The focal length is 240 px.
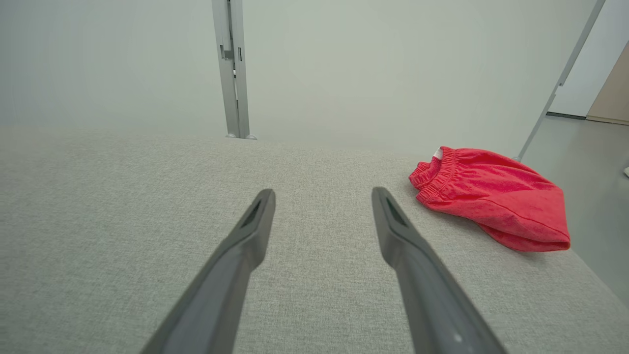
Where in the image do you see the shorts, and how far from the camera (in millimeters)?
[491, 197], 280 millimeters

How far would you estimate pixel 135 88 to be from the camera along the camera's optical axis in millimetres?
740

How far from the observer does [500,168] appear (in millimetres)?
330

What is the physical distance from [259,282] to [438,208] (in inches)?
8.89

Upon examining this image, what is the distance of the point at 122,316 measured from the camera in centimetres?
17.9

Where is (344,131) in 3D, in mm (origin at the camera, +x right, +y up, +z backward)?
(102, 153, -811)

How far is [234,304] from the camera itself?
2.62 inches

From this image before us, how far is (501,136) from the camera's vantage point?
0.81m

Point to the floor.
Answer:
(599, 197)

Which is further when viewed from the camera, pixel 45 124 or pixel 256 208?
pixel 45 124

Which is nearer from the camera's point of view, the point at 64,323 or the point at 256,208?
the point at 256,208

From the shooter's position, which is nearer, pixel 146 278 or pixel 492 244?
pixel 146 278

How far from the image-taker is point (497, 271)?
246mm

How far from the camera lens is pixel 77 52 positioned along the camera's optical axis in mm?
684

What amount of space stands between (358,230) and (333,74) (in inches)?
22.73

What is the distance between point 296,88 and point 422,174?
1.746ft

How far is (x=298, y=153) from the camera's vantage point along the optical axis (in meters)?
0.43

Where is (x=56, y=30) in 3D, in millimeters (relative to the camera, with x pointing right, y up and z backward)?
(-749, 428, -651)

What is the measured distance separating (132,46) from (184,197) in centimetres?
67.4
